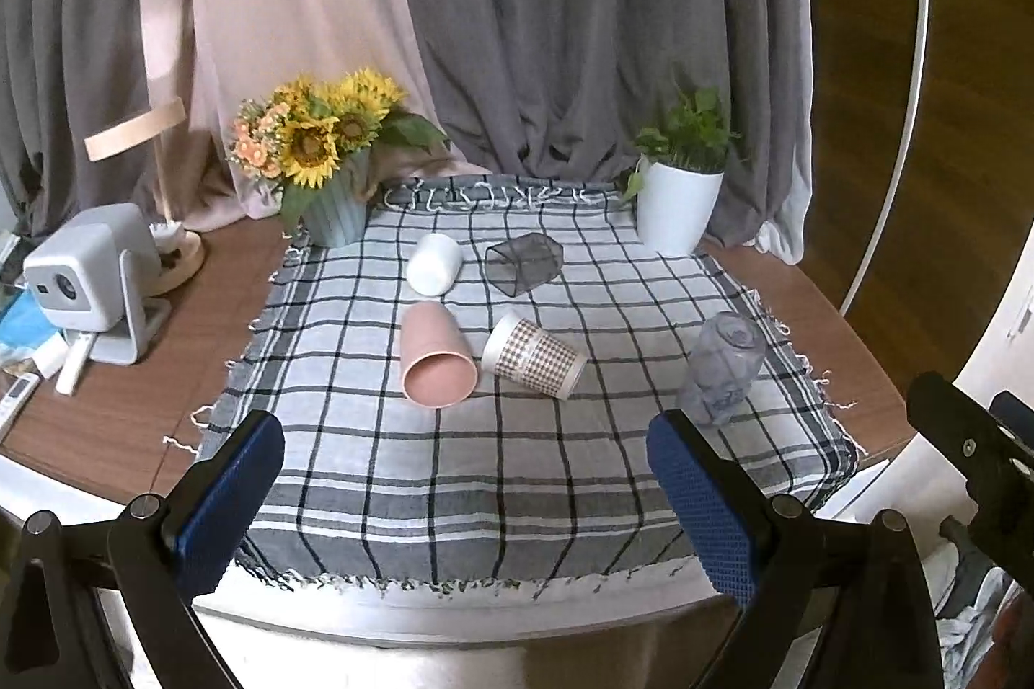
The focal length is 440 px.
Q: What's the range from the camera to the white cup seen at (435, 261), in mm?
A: 565 millimeters, roughly.
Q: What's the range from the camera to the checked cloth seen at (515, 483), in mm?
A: 364 millimeters, roughly.
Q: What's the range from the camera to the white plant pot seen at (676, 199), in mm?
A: 606 millimeters, roughly.
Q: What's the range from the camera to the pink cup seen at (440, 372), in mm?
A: 450 millimeters, roughly.
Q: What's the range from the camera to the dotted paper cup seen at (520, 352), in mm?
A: 427 millimeters, roughly.
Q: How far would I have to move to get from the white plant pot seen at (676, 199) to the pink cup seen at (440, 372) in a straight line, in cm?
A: Estimated: 43.7 centimeters.
